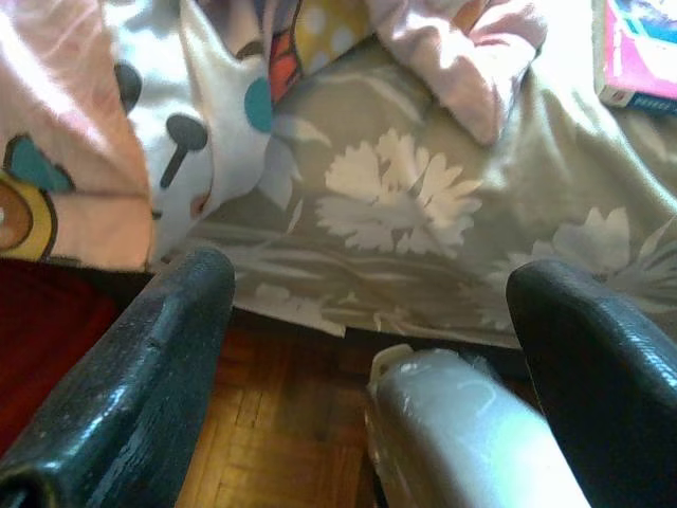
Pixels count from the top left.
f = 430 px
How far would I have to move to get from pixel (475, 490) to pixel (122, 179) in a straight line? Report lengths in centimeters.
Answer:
24.5
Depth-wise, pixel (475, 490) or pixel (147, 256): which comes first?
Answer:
pixel (475, 490)
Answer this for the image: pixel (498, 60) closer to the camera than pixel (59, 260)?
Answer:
yes
